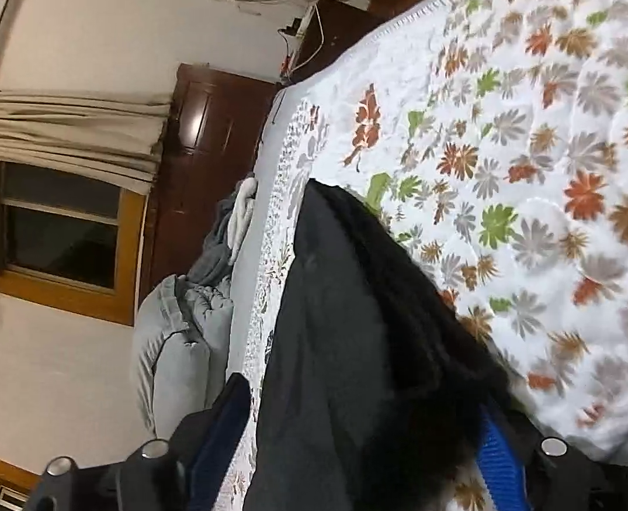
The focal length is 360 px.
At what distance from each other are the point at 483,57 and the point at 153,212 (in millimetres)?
2150

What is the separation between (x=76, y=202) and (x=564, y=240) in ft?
8.477

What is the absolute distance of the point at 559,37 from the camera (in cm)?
8.3

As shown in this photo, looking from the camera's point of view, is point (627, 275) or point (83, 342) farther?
point (83, 342)

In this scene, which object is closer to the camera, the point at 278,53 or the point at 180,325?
the point at 180,325

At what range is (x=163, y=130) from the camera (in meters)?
1.792

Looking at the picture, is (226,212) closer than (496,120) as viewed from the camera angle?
No

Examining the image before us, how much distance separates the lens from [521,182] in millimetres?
98

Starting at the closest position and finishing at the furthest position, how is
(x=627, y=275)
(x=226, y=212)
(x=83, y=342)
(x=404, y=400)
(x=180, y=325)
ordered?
(x=627, y=275) < (x=404, y=400) < (x=180, y=325) < (x=226, y=212) < (x=83, y=342)

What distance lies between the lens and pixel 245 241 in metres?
1.441

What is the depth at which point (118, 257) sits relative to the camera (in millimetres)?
2162

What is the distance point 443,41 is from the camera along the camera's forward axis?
171mm

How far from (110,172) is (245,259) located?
1115mm

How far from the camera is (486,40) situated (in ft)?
0.414

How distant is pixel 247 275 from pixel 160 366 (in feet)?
2.139

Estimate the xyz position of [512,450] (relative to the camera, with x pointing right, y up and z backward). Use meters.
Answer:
(0.047, -0.047, -0.068)

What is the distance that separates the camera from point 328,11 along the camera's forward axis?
4.837ft

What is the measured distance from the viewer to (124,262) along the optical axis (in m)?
2.174

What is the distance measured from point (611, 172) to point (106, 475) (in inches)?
5.88

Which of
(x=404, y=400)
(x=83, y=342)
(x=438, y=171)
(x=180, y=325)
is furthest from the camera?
(x=83, y=342)

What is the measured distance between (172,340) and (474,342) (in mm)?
1457

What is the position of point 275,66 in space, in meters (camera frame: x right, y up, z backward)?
(-0.235, 1.051, -1.794)

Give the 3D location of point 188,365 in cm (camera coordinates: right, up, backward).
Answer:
(-52.1, -43.9, -136.0)
